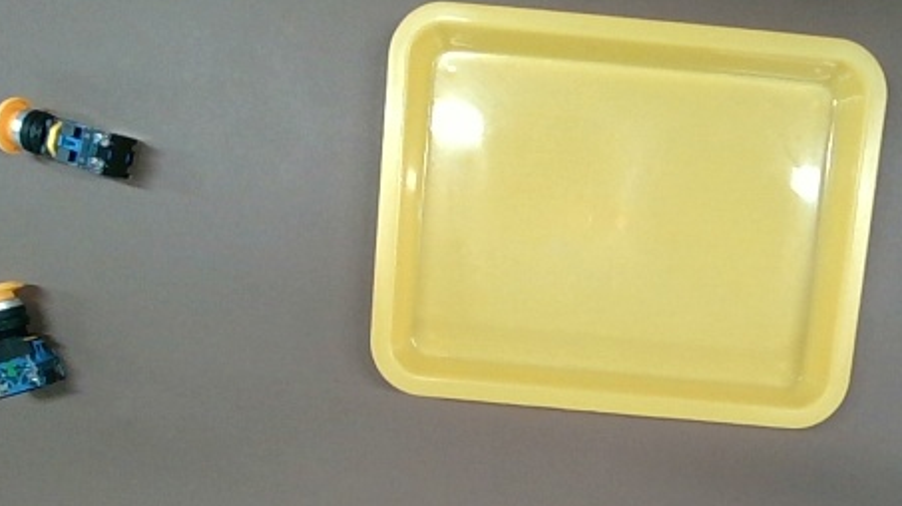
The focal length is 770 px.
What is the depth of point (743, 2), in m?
0.533
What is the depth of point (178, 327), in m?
0.563
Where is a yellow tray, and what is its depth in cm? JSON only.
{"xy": [624, 204], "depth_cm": 55.0}
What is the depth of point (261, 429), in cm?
57.1
